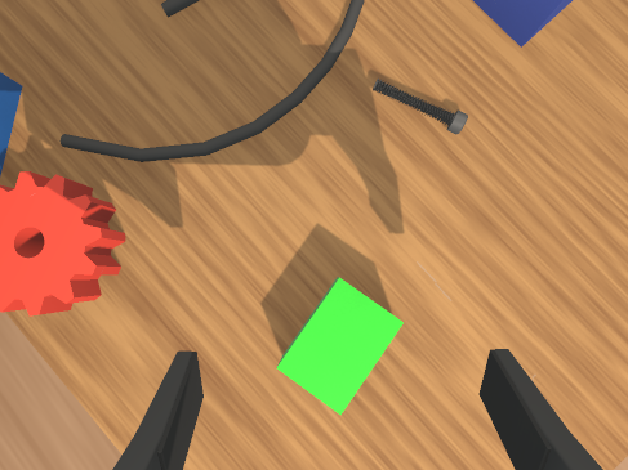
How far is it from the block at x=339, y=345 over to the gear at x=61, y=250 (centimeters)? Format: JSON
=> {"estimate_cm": 11.5}
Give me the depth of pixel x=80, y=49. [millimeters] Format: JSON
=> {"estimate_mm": 192}
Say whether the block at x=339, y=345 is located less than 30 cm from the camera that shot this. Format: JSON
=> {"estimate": true}
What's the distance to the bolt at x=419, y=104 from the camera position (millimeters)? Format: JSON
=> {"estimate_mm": 179}
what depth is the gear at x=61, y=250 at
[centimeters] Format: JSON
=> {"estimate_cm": 16.2}
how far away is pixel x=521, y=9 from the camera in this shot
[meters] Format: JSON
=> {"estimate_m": 0.171}
